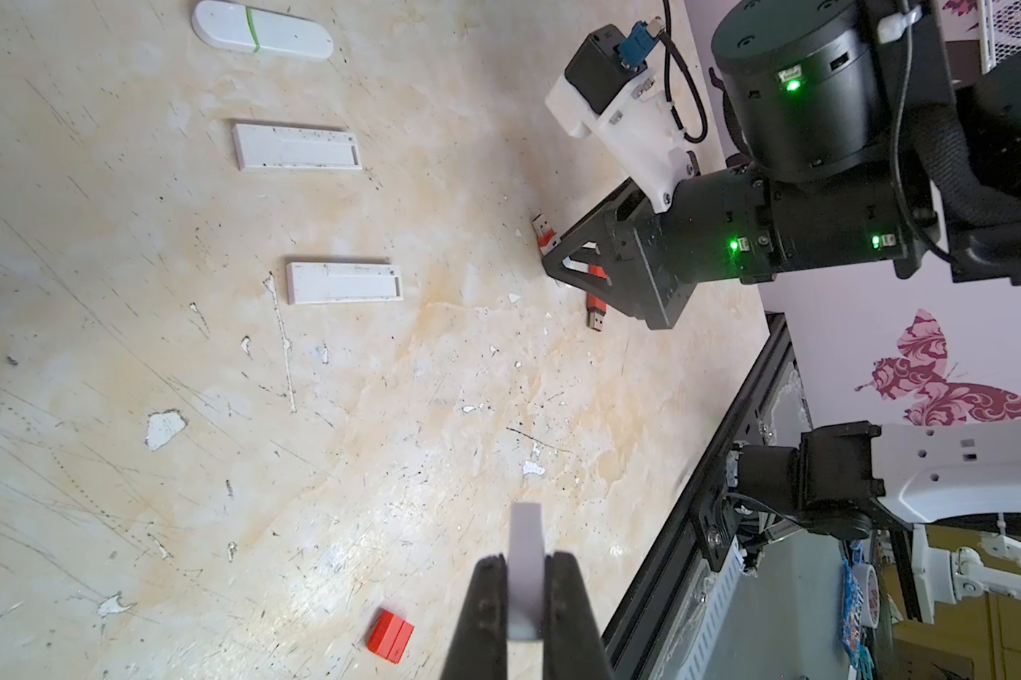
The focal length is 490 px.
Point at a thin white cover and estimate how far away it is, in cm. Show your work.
Location: (525, 533)
Endpoints: (525, 502), (525, 641)
Apparent size = 641 - 502 = 139 px
Physical size ≈ 2.7 cm
Depth = focal length · physical size / apparent size = 490 · 2.7 / 139 = 9.5 cm
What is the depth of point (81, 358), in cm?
16.5
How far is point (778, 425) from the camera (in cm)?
65.1
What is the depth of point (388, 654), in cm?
22.4
